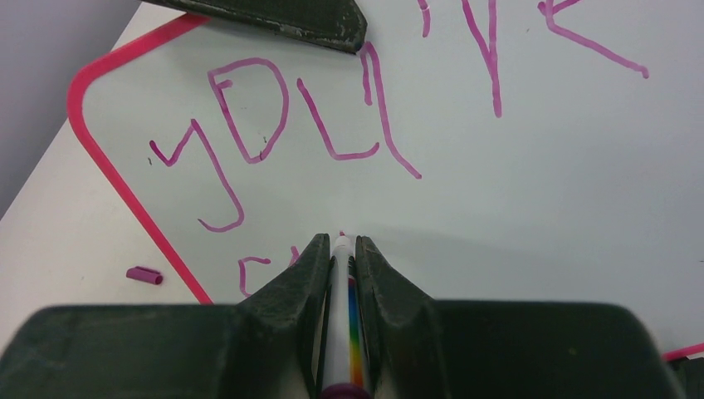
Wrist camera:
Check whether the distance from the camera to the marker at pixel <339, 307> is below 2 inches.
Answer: No.
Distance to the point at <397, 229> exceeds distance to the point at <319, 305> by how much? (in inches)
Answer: I'd say 3.5 inches.
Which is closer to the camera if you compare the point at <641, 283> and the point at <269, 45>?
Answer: It's the point at <269, 45>.
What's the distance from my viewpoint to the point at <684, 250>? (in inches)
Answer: Close to 7.2 inches.
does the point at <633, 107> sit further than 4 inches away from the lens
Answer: Yes.
